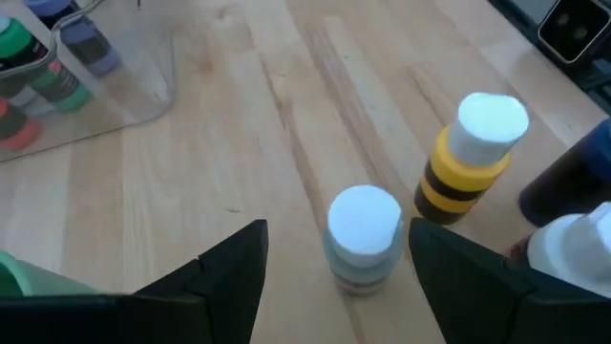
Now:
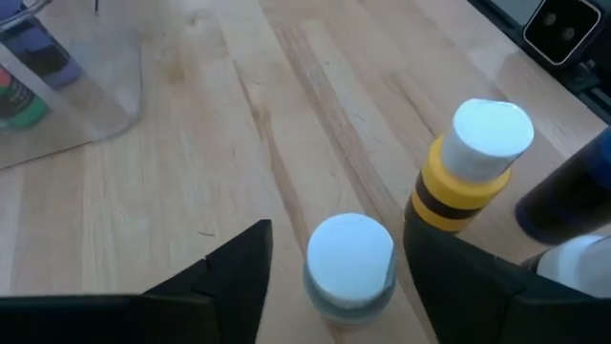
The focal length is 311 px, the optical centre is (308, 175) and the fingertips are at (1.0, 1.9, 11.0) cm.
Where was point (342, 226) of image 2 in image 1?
[358, 196]
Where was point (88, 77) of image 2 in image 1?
[125, 67]
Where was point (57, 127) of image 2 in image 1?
[98, 111]
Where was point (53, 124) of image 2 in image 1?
[95, 109]
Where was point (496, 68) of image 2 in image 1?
[510, 65]
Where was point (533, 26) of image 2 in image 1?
[546, 25]
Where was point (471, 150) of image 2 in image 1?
[474, 137]
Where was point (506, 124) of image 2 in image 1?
[504, 115]
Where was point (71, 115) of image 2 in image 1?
[110, 101]
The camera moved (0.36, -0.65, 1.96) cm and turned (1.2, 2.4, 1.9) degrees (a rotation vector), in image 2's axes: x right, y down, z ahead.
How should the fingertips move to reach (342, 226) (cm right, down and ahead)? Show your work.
Same point in image 1: (358, 196)
Lens distortion: small
Without the rotation = (358, 196) rotated by (-1.2, -2.4, -1.9) degrees = (346, 201)
Parallax in y = 201 - 226 = -25 px
Pixels from centre = 201 - 175 = 26 px
Depth = (focal length * move down - pixels from centre * move ahead) / parallax = (311 * (-0.65) - 26 * 1.96) / (-25) = (-202.15 - 50.96) / (-25) = -253.11 / (-25) = 10.1 cm
Right of the camera = (x - centre x) * depth / focal length = (342 - 308) * 10.1 / 311 = 1.1 cm
Down from the camera = (y - centre y) * depth / focal length = (226 - 175) * 10.1 / 311 = 1.7 cm
Offset = (right, down, depth) - fingertips = (1.1, 1.7, 10.1) - (1.0, 1.9, 11.0) = (0.1, -0.2, -0.9) cm
Is that point where the fingertips would close? yes
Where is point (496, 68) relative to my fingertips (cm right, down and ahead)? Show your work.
Same point in image 1: (510, 65)
Lens distortion: small
Without the rotation = (510, 65) rotated by (-1.2, -2.4, -1.9) degrees = (487, 69)
Parallax in x = 487 - 496 = -9 px, too small to triangulate
Depth by eye ≈ 25.6 cm
Right of the camera ≈ 15.8 cm
Down from the camera ≈ -8.9 cm
Offset = (right, down, depth) - fingertips = (15.8, -8.9, 25.6) - (1.0, 1.9, 11.0) = (14.8, -10.8, 14.6) cm
Is that point where the fingertips would close? no
